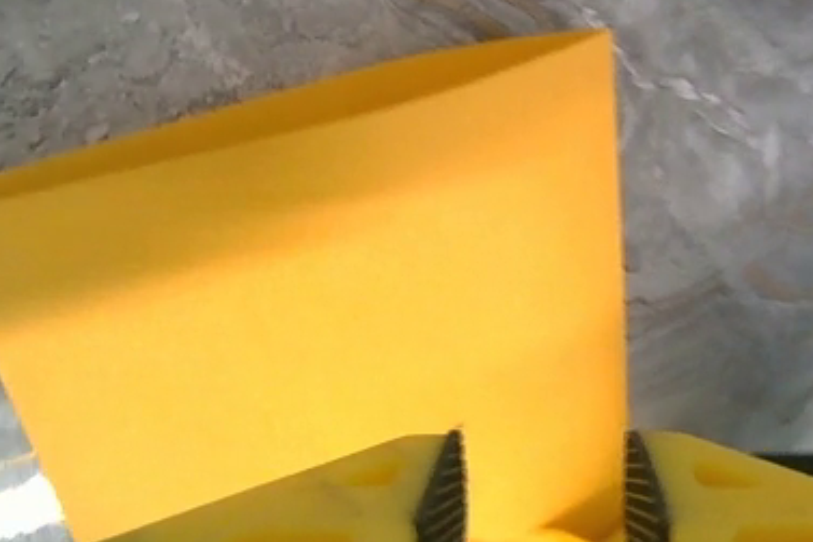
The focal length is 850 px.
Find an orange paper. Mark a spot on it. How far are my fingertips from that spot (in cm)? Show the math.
Where the fingertips would meet: pixel (544, 477), depth ≈ 9.3 cm
Orange paper: pixel (227, 299), depth ≈ 12.0 cm
Ahead = object depth − fingertip depth = 12.0 − 9.3 = 2.7 cm
Right of the fingertips ≈ -4.5 cm
Down from the fingertips ≈ -1.5 cm
Distance = √(ahead² + right² + down²) = √(2.7² + (-4.5)² + (-1.5)²) = 5.5 cm
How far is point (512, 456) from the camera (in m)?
0.156
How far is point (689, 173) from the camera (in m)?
0.173
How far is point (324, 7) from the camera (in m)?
0.122
